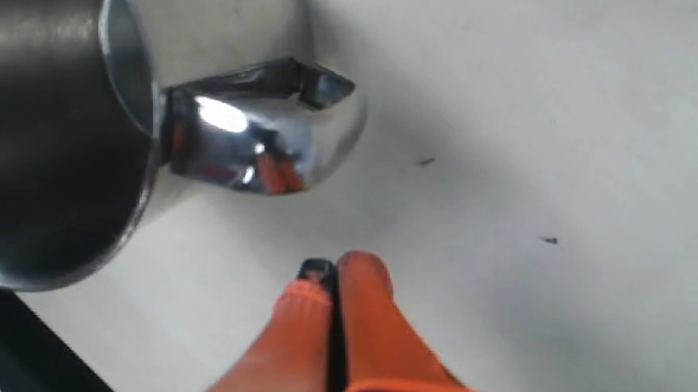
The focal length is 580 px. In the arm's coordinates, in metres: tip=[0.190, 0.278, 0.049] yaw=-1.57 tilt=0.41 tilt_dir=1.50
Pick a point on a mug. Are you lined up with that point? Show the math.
Mug: at (106, 63)
Going straight down, the gripper lands at: (416, 194)
Gap right in the picture ≈ -0.103 m
Gap up in the picture ≈ 0.031 m
Picture right, in the arm's axes = (cos(yaw), sin(yaw)) = (cos(-1.57), sin(-1.57)) = (0.001, -1.000)
Picture up, in the arm's axes = (-sin(yaw), cos(yaw)) = (1.000, 0.001)
Move = gap right × picture right + gap up × picture up = -0.103 × (0.001, -1.000) + 0.031 × (1.000, 0.001) = (0.031, 0.103) m
Target = tip + move = (0.190, 0.278) + (0.031, 0.103) = (0.221, 0.381) m
Length of the move = √(0.031² + 0.103²) = 0.108 m
Lined up (within 0.02 m)? 0.108 ≥ 0.02, so no
